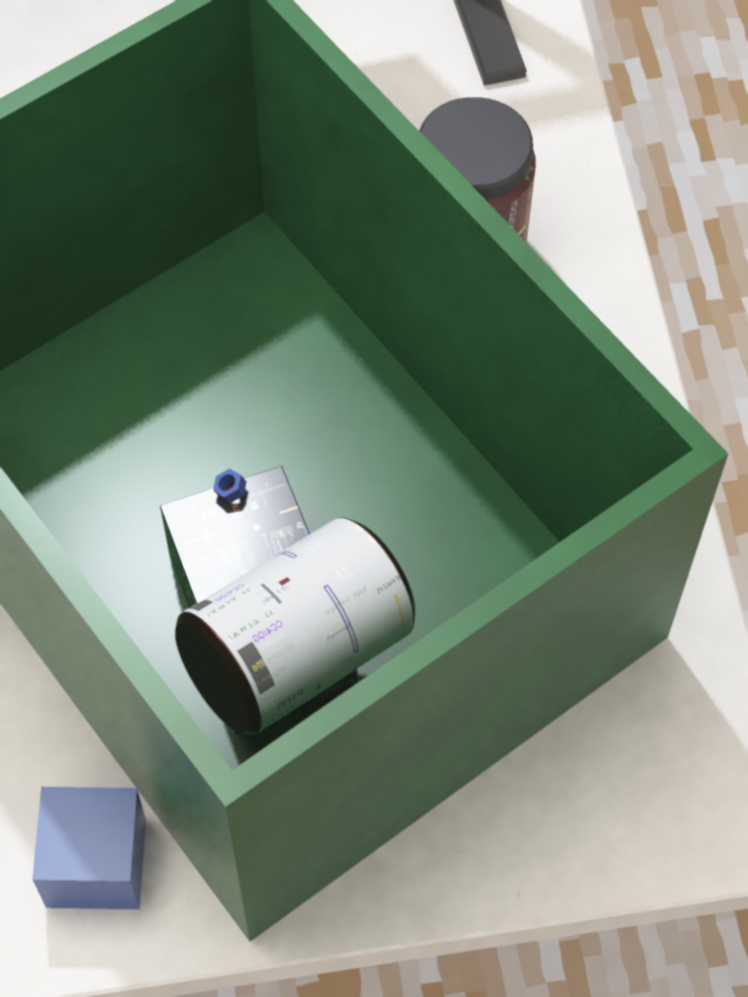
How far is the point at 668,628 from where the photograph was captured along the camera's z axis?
1160mm

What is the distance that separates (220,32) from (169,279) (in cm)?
19.7

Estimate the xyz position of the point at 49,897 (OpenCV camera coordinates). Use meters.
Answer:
(-0.174, 0.214, 1.079)

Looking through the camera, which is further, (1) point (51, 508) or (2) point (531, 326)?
(1) point (51, 508)

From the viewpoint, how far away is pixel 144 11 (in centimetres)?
139.6

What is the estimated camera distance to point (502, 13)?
4.533 ft

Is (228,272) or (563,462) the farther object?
(228,272)

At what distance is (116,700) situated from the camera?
3.276ft

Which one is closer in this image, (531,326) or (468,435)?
(531,326)

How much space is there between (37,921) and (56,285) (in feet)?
1.258

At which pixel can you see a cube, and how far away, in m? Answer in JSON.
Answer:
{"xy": [90, 848], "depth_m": 1.060}

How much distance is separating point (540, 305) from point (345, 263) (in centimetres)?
23.3

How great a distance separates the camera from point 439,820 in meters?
1.122

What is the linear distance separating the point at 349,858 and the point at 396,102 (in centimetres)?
53.7

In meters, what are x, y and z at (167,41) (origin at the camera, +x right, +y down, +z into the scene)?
(-0.115, -0.254, 1.116)

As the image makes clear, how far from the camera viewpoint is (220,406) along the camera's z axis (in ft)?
4.080

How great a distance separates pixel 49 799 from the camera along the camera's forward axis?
1.072m

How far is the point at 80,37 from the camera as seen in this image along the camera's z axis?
1.385 m
